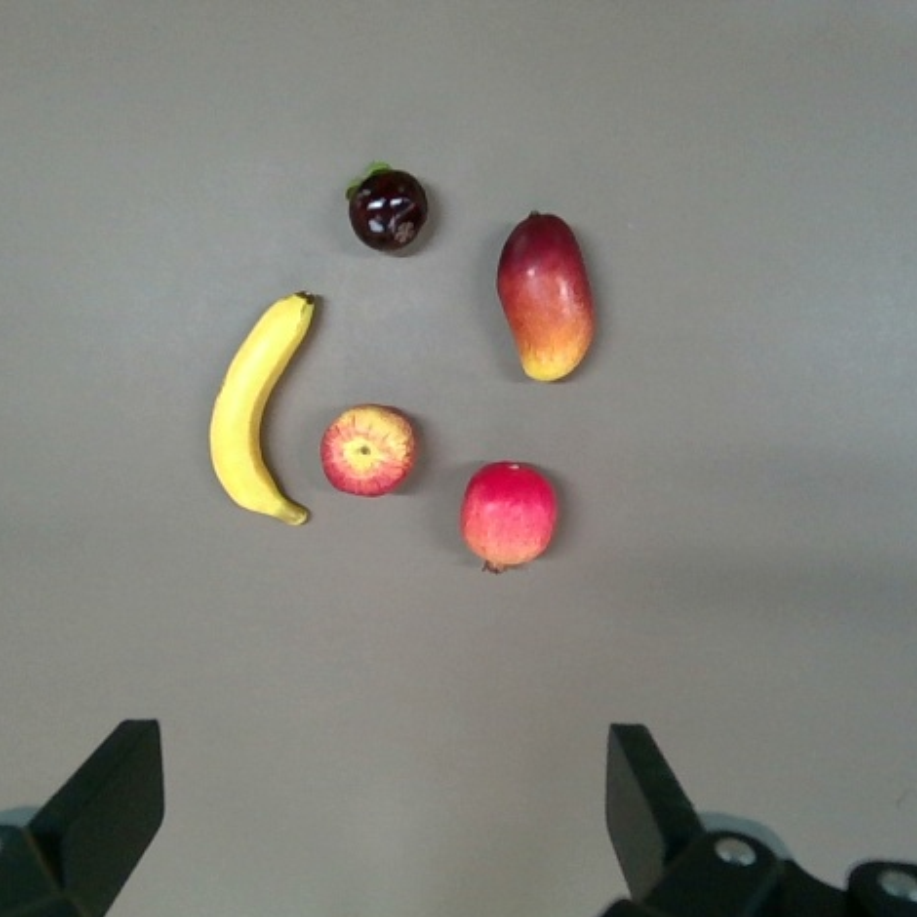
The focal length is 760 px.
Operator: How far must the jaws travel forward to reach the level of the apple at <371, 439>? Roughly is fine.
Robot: About 41 centimetres.
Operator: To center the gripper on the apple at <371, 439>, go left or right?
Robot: Left.
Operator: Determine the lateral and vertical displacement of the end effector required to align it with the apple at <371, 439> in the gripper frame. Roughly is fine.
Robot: 4 centimetres left, then 5 centimetres up.
